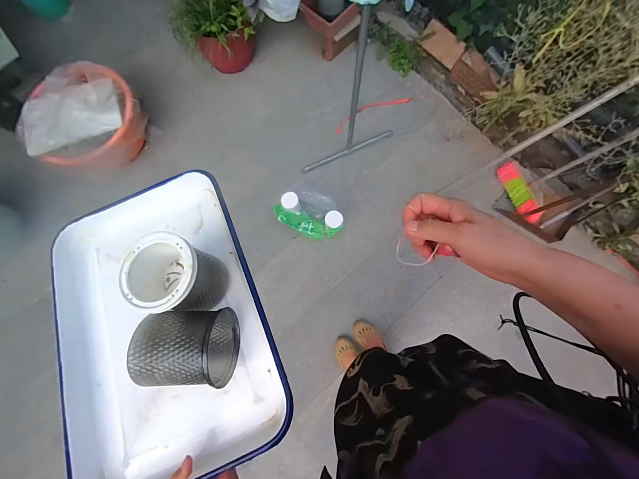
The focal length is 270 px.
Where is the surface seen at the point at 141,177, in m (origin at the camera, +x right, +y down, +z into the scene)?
(-0.919, -0.319, 1.416)

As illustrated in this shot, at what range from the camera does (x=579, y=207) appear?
4.318 feet

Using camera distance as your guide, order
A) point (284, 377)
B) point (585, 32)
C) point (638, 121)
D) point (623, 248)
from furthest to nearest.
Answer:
1. point (623, 248)
2. point (638, 121)
3. point (585, 32)
4. point (284, 377)

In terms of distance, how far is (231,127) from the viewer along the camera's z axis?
142.0 centimetres

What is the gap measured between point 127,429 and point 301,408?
3.319 feet

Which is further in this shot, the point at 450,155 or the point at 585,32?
the point at 450,155

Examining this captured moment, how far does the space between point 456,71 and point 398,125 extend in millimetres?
372

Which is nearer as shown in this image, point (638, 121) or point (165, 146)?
point (638, 121)

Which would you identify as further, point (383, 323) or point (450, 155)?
point (450, 155)

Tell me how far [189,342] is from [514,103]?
58.63 inches

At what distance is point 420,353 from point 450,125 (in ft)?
4.16

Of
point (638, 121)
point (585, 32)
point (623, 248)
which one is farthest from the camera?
point (623, 248)

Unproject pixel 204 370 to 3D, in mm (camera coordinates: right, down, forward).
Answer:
(-139, 159, 333)

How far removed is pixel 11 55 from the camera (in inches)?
53.30

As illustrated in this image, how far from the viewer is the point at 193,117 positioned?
1566mm

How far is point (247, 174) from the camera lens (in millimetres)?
1494

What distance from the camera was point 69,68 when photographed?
1.37m

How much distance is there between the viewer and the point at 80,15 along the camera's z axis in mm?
1732

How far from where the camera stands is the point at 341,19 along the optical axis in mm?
1392

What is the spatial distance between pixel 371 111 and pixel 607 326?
1.51 m

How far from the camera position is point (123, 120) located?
1311 millimetres

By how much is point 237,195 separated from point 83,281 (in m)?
1.02

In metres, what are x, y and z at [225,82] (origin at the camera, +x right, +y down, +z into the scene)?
(-0.534, -0.891, 1.553)
